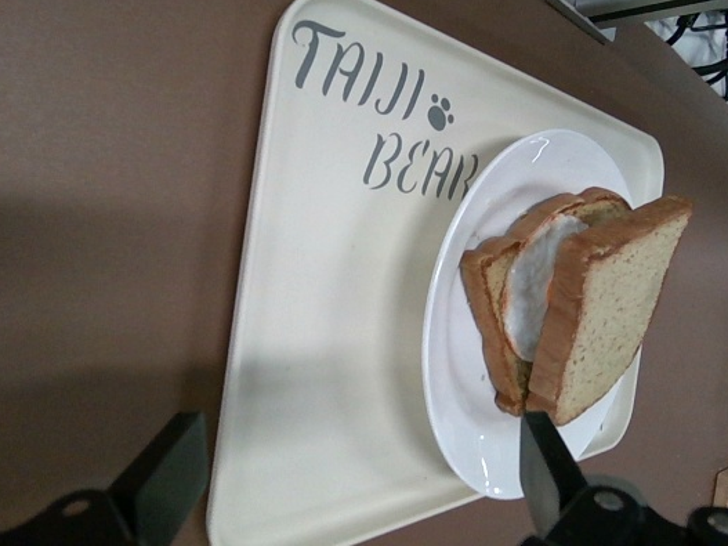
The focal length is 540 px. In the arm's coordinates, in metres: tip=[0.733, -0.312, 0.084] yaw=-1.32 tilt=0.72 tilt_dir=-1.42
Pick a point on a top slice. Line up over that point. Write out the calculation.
Top slice: at (615, 297)
Where the gripper would land: (243, 345)
Offset right in the image ≈ 0.189 m
Offset up in the image ≈ -0.004 m
Image right, in the arm's axes = (cos(yaw), sin(yaw)) = (cos(-1.32), sin(-1.32)) = (0.248, -0.969)
Image up, in the arm's axes = (-sin(yaw), cos(yaw)) = (0.969, 0.248)
Move = offset right × image right + offset up × image up = 0.189 × (0.248, -0.969) + (-0.004) × (0.969, 0.248) = (0.043, -0.184) m
Goal = tip + move = (0.733, -0.312) + (0.043, -0.184) = (0.776, -0.496) m
Length of the move = √(0.043² + (-0.184)²) = 0.189 m
Lined up before the move (within 0.02 m)? 0.189 ≥ 0.02, so no
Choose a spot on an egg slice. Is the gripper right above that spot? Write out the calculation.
Egg slice: at (525, 284)
Where the gripper would land: (243, 345)
Offset right in the image ≈ 0.160 m
Offset up in the image ≈ 0.001 m
Image right, in the arm's axes = (cos(yaw), sin(yaw)) = (cos(-1.32), sin(-1.32)) = (0.248, -0.969)
Image up, in the arm's axes = (-sin(yaw), cos(yaw)) = (0.969, 0.248)
Move = offset right × image right + offset up × image up = 0.160 × (0.248, -0.969) + 0.001 × (0.969, 0.248) = (0.041, -0.155) m
Goal = tip + move = (0.733, -0.312) + (0.041, -0.155) = (0.774, -0.467) m
Length of the move = √(0.041² + (-0.155)²) = 0.160 m
Lined up (within 0.02 m)? 0.160 ≥ 0.02, so no
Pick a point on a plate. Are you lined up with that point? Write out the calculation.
Plate: at (463, 396)
Where the gripper would land: (243, 345)
Offset right in the image ≈ 0.136 m
Offset up in the image ≈ -0.069 m
Image right, in the arm's axes = (cos(yaw), sin(yaw)) = (cos(-1.32), sin(-1.32)) = (0.248, -0.969)
Image up, in the arm's axes = (-sin(yaw), cos(yaw)) = (0.969, 0.248)
Move = offset right × image right + offset up × image up = 0.136 × (0.248, -0.969) + (-0.069) × (0.969, 0.248) = (-0.033, -0.149) m
Goal = tip + move = (0.733, -0.312) + (-0.033, -0.149) = (0.700, -0.461) m
Length of the move = √((-0.033)² + (-0.149)²) = 0.153 m
Lined up (within 0.02 m)? 0.153 ≥ 0.02, so no
